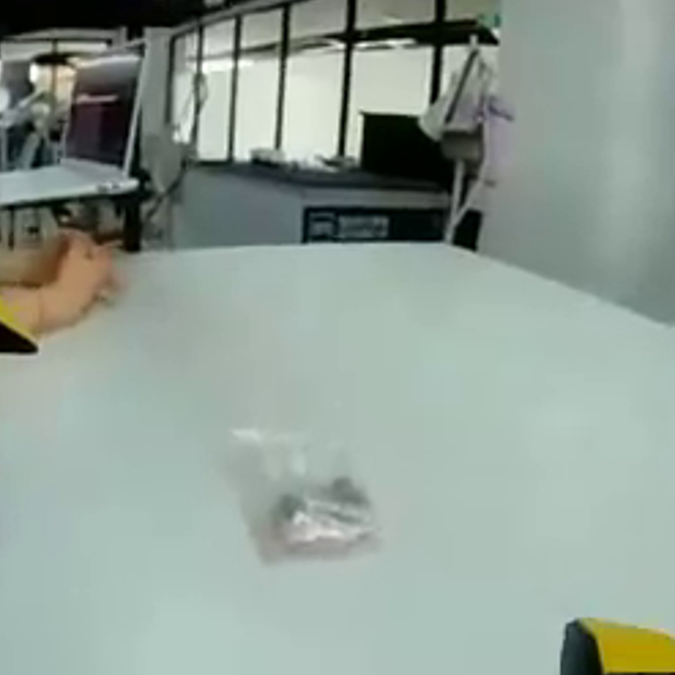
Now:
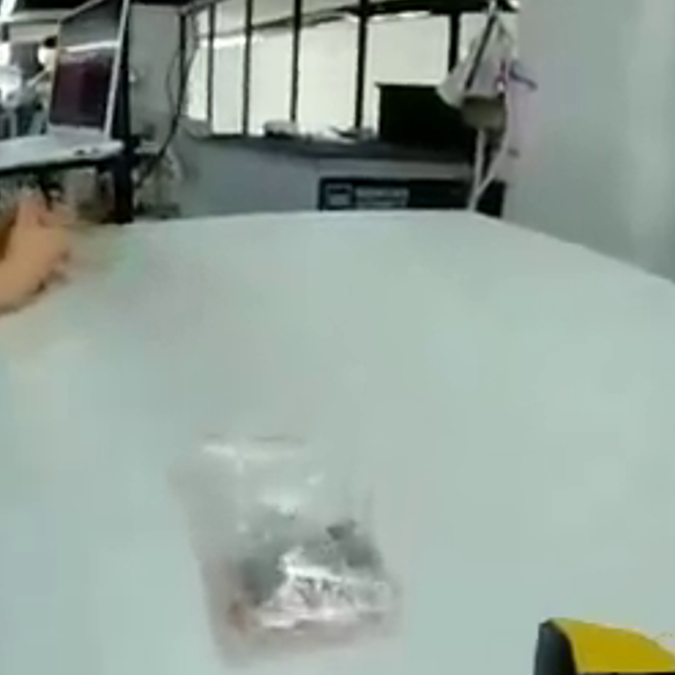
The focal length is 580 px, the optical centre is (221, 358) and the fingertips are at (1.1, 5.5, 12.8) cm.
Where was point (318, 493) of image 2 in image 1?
[330, 464]
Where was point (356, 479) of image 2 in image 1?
[363, 465]
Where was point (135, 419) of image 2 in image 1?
[186, 415]
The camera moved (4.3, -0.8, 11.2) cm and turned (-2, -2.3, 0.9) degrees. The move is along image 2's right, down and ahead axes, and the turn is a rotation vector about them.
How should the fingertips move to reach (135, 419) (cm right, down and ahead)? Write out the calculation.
Match in image 1: (186, 415)
Lens distortion: small
Corrected for the turn = (186, 415) rotated by (2, 2.3, -0.9) degrees = (210, 395)
Parallax in x = 210 − 135 = 75 px
Pixels from centre = 210 − 221 = -11 px
Depth = (focal length × move right − pixels from centre × move ahead) / parallax = (580 × 4.3 − (-11) × 11.2) / 75 = (2494 − (-123.2)) / 75 = 2617.2 / 75 = 34.9 cm
Right of the camera = (x − centre x) × depth / focal length = (135 − 221) × 34.9 / 580 = -5.2 cm
Down from the camera = (y − centre y) × depth / focal length = (419 − 358) × 34.9 / 580 = 3.7 cm
From the fingertips = (right, down, depth) − fingertips = (-5.2, 3.7, 34.9) − (1.1, 5.5, 12.8) = (-6.3, -1.8, 22.1) cm
Is that point where the fingertips would close? no
